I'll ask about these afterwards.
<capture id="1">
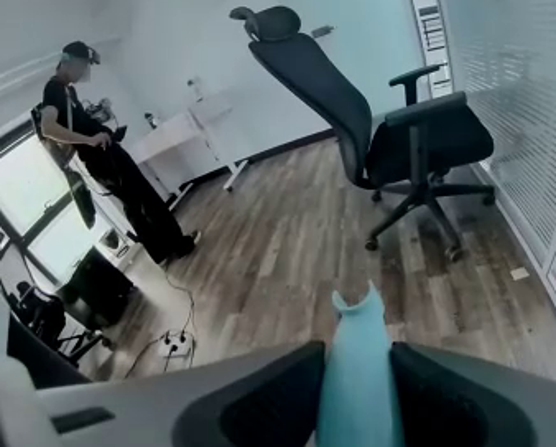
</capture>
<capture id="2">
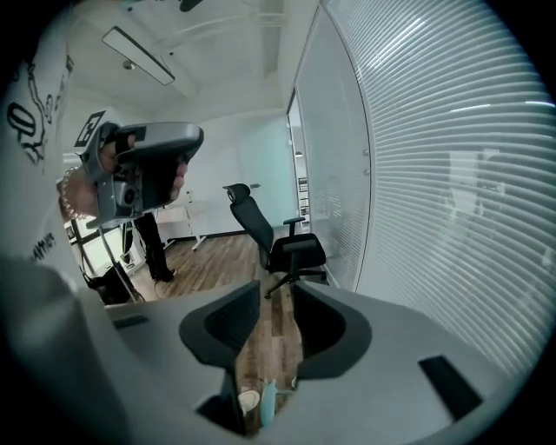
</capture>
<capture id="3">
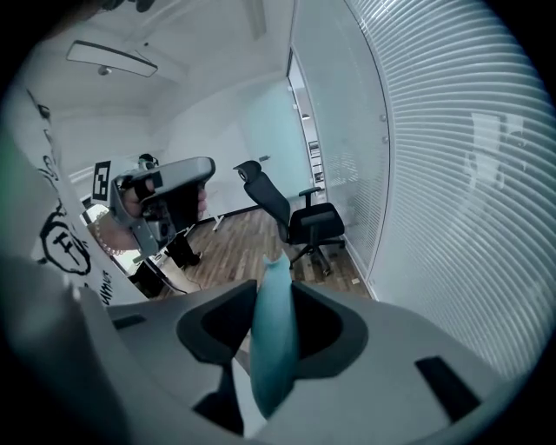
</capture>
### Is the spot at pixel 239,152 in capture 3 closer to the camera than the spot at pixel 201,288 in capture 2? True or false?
False.

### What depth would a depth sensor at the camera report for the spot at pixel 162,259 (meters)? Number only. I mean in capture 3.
2.09

